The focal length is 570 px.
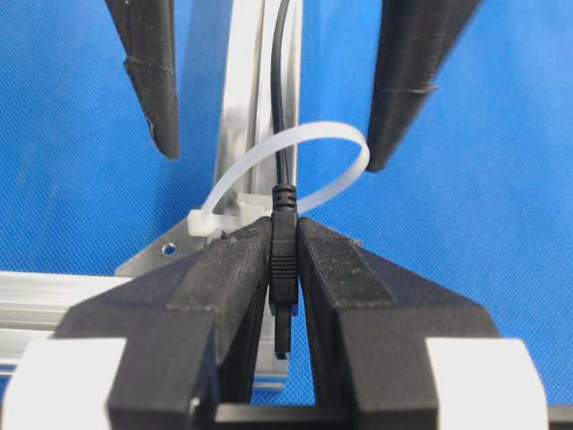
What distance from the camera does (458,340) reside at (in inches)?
2.69

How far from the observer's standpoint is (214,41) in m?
0.265

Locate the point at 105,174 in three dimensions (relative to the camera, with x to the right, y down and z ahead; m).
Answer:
(-0.069, -0.016, 0.228)

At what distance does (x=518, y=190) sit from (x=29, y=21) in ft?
0.762

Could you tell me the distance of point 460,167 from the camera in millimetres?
243

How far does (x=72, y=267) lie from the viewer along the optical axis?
208mm

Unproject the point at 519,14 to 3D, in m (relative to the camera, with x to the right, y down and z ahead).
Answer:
(0.123, -0.101, 0.288)

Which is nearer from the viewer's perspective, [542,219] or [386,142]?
[386,142]

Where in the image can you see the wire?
(277, 90)

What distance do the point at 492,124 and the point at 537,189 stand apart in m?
0.036

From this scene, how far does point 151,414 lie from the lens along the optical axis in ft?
0.198

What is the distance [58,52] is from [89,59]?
0.049 feet

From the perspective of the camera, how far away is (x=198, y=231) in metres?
0.165

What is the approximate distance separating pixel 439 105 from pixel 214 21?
11.2 centimetres

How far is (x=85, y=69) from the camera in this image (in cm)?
25.3

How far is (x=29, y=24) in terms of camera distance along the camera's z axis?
26.3 cm

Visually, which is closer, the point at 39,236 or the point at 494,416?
the point at 494,416

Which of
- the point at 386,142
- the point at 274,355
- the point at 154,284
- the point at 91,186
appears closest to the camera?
the point at 154,284
